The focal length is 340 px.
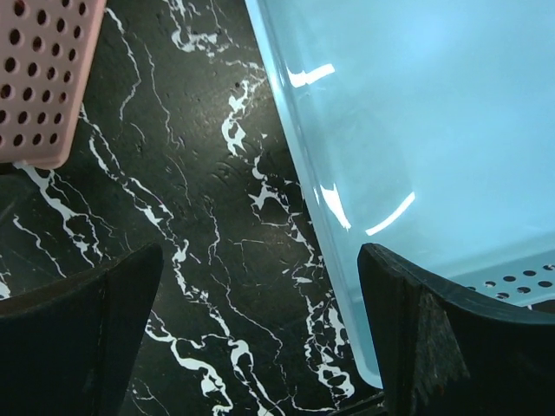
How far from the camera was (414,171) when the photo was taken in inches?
10.01

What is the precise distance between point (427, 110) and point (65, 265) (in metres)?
0.310

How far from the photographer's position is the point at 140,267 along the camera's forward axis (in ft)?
0.404

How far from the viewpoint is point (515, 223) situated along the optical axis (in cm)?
26.3

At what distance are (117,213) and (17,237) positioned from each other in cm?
8.8

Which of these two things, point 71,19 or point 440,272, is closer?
point 71,19

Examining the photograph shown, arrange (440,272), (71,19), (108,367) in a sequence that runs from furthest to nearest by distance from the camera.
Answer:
(440,272), (71,19), (108,367)

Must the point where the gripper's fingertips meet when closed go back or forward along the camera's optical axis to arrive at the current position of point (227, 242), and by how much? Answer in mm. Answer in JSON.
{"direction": "forward", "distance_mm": 124}

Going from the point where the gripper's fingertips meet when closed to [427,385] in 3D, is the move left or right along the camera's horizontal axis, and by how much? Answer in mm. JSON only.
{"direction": "right", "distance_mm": 45}

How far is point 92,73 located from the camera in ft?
0.793

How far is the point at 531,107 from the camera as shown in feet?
0.790

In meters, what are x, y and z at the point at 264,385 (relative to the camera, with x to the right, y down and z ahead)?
(-0.013, 0.158, 0.308)

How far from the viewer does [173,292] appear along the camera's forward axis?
0.937 ft

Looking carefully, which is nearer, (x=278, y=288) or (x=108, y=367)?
(x=108, y=367)

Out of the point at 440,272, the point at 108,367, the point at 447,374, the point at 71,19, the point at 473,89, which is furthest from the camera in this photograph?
the point at 440,272

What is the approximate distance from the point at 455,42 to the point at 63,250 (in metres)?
0.336

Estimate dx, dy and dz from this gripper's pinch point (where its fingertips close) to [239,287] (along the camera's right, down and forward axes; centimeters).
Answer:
(-2.4, 4.6, 13.4)

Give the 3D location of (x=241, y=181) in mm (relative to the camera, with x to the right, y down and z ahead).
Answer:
(-28, -23, 260)

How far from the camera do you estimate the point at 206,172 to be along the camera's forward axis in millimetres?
259

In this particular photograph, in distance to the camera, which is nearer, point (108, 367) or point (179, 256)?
point (108, 367)

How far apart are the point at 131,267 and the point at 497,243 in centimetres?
26.9

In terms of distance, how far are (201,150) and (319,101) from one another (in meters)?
0.093

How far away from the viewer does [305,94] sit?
0.242 meters

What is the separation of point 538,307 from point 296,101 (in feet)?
0.850

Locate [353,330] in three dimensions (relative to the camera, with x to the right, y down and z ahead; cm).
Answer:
(4.5, 7.1, 20.1)

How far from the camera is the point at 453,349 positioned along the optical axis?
7.1 centimetres

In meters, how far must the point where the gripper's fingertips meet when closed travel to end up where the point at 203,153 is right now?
0.131
